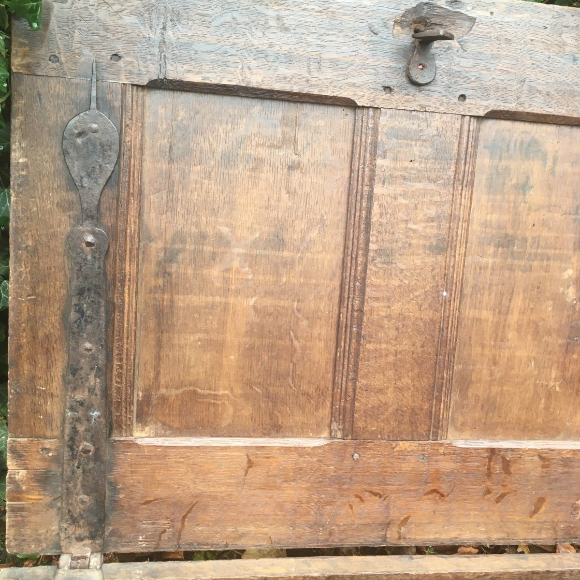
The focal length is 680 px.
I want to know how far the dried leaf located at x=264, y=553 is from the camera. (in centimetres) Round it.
70cm
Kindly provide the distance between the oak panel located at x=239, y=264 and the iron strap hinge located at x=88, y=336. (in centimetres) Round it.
15cm
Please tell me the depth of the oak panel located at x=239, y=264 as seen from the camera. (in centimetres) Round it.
61cm
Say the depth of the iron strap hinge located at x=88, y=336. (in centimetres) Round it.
59cm
